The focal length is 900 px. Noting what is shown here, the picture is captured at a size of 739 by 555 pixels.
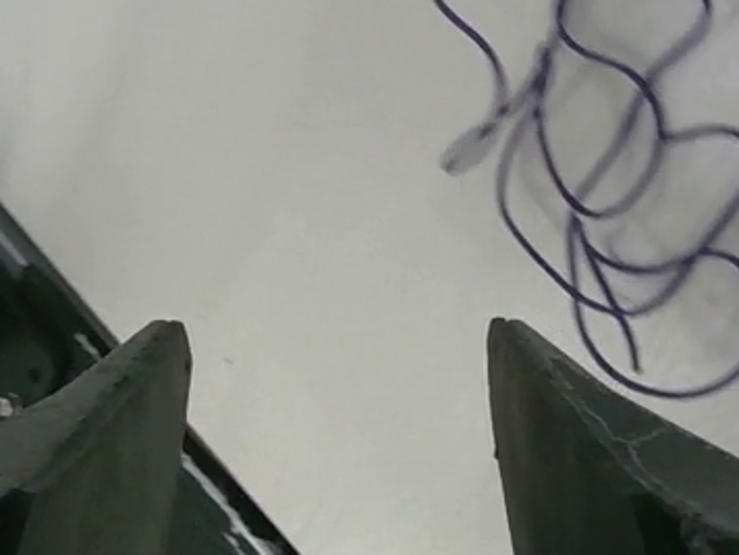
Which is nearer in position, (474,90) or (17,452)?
(17,452)

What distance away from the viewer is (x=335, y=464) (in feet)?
0.960

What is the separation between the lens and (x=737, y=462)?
0.090 meters

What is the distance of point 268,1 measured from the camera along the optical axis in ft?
0.973

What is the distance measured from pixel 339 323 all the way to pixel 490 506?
7.2cm

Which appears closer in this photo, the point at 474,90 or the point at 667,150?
the point at 667,150

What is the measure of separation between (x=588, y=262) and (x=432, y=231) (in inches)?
1.91

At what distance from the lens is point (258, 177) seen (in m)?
0.304

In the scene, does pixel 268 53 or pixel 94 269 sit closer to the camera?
pixel 268 53

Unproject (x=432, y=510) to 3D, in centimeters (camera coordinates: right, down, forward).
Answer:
(1.9, 6.9, 27.1)

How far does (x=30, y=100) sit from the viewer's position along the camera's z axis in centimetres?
38.0

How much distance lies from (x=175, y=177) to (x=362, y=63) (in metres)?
0.092

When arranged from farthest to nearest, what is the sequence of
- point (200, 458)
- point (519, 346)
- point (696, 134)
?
point (200, 458) > point (696, 134) > point (519, 346)

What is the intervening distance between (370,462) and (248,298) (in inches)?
2.79

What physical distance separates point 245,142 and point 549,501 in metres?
0.221

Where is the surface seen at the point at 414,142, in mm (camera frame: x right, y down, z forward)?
(13, -40, 266)

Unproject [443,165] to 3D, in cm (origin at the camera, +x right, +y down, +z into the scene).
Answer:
(2.1, -3.3, 26.1)

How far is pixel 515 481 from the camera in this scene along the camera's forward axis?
131 mm

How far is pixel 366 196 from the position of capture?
0.912 ft

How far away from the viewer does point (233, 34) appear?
0.307m

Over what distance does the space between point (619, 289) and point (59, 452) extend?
0.565ft

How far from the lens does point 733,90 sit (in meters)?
0.213

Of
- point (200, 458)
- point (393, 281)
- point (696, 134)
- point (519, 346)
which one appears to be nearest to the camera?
point (519, 346)
